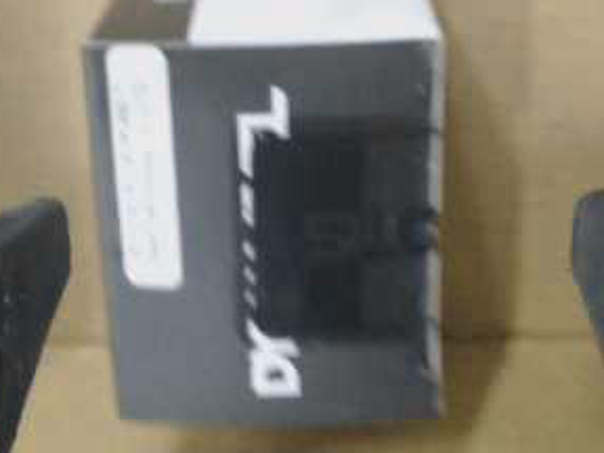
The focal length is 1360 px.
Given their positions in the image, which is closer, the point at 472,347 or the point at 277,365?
the point at 277,365

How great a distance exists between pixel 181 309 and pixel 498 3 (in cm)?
7.8

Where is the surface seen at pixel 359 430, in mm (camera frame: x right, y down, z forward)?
(10, 34, 227)

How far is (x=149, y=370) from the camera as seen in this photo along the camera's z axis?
195mm

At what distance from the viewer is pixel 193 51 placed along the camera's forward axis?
177 mm

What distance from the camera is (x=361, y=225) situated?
185mm

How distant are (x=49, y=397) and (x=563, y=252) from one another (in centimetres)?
9.4

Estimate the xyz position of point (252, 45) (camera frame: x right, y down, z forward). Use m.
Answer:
(-0.006, -0.024, 0.176)

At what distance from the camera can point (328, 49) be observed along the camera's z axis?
17.6 cm

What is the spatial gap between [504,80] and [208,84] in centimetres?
7.1

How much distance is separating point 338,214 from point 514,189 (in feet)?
0.209

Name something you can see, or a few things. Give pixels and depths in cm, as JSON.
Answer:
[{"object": "box", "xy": [273, 217], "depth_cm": 18.5}]

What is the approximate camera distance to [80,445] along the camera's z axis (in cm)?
22.4

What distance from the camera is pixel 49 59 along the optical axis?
0.759 feet

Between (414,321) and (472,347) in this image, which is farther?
(472,347)

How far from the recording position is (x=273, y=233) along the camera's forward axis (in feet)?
0.610

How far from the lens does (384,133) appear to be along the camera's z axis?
180mm
